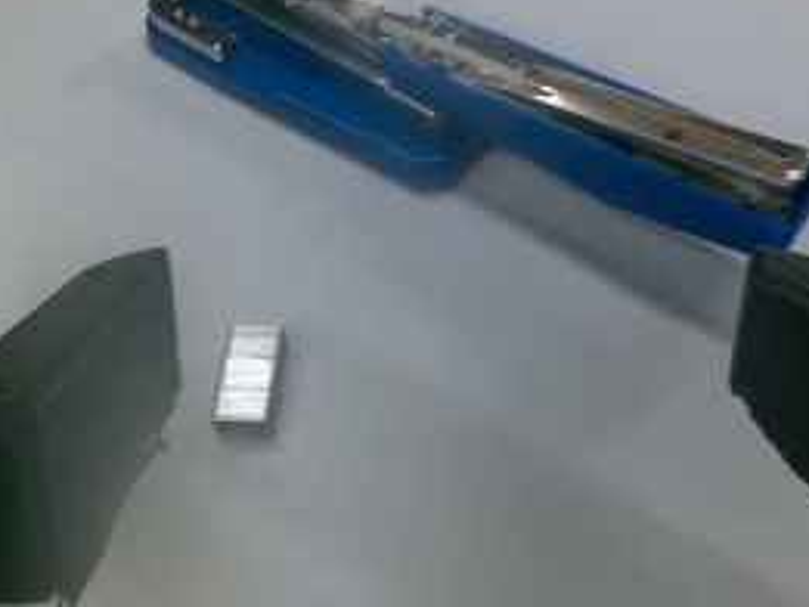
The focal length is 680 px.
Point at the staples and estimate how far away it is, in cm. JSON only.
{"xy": [252, 376], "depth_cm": 15.4}
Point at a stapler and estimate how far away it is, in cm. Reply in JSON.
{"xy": [469, 97], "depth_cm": 17.4}
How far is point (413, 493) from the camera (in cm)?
14.2
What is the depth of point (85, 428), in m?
0.07
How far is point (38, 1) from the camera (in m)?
0.27
